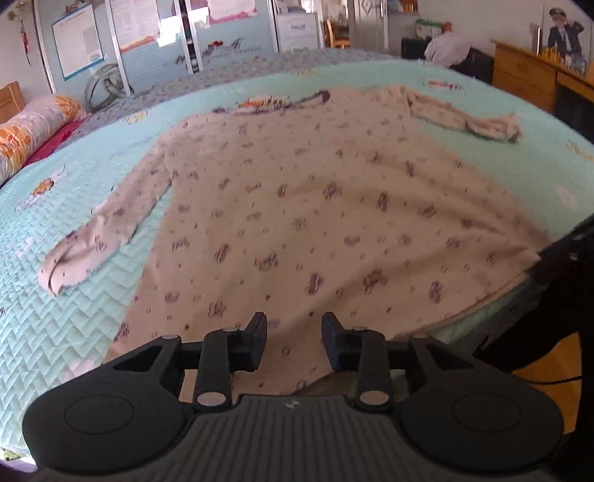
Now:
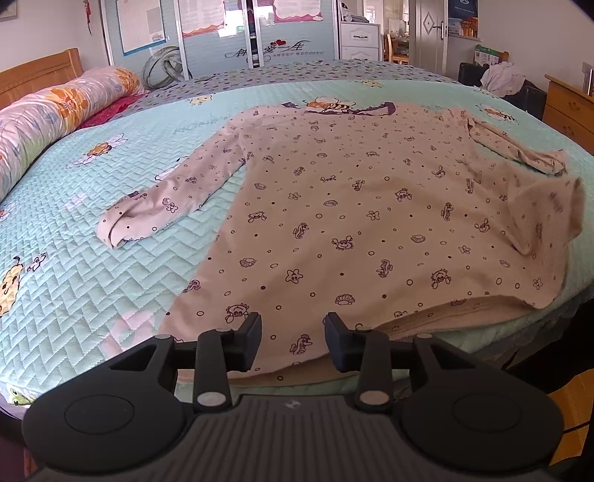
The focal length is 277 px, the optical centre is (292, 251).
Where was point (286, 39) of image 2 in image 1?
[223, 39]
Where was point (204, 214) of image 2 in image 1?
[134, 247]
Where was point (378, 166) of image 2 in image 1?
[307, 164]
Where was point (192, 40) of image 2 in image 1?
[130, 54]
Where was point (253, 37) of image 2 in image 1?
[190, 42]
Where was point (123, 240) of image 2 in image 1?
[62, 287]
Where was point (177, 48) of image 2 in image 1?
[116, 65]
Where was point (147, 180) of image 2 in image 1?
[84, 216]
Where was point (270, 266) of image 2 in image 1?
[193, 300]
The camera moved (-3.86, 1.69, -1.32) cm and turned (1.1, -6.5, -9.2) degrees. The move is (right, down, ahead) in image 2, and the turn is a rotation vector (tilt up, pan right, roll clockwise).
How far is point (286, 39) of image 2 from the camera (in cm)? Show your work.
In image 1: (223, 39)
Lens distortion: too large to triangulate
Depth by eye ≈ 189.4 cm
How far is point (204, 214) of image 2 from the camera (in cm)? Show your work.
In image 1: (134, 247)
Lens distortion: too large to triangulate
Depth by eye ≈ 28.4 cm
